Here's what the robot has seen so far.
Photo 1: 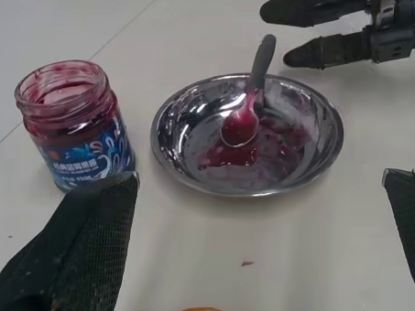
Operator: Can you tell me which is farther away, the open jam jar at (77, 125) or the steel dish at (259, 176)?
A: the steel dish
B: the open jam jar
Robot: A
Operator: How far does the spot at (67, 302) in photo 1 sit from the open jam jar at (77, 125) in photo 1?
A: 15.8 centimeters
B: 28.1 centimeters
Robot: A
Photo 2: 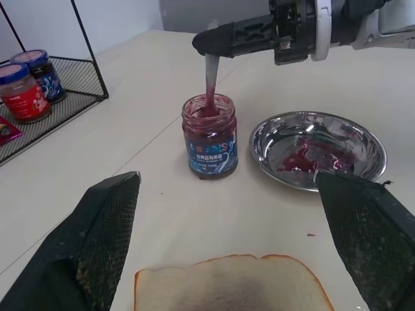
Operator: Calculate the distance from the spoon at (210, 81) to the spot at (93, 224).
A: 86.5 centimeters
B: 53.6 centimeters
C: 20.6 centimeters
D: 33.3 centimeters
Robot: C
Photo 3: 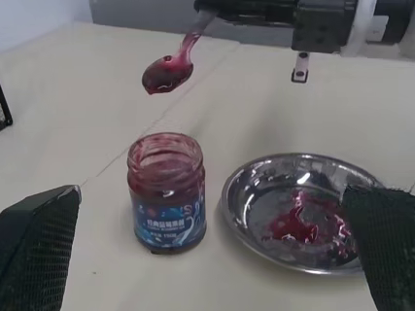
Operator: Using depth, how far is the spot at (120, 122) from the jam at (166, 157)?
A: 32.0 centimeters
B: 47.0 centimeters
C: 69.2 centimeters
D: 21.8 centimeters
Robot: D
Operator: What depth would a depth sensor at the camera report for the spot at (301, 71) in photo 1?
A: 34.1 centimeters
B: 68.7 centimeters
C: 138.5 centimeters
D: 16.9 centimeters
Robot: A
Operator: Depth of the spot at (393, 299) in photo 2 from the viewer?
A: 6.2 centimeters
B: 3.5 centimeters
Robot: A
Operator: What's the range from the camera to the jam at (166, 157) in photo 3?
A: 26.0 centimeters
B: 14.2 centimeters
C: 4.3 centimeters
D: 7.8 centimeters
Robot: A
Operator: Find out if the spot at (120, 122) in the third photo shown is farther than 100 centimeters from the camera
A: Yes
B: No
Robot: B
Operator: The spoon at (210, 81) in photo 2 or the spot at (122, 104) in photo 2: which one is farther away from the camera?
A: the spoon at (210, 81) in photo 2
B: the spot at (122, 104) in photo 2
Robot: B
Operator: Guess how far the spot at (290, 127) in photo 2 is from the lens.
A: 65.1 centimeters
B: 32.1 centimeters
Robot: B
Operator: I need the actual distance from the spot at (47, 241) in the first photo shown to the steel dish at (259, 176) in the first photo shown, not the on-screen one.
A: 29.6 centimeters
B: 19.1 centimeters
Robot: B
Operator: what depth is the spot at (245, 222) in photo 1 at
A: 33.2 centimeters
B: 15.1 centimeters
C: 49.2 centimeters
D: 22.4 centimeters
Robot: D
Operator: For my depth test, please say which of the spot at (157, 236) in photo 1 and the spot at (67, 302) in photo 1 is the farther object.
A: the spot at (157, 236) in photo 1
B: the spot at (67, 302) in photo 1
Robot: A
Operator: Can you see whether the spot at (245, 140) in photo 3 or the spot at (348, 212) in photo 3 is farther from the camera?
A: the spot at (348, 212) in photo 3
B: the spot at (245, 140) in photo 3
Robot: B
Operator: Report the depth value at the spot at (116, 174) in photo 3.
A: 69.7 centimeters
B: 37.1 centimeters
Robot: B
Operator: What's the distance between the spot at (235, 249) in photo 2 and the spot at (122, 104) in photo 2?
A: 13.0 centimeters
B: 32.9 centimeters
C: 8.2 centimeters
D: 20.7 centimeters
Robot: B
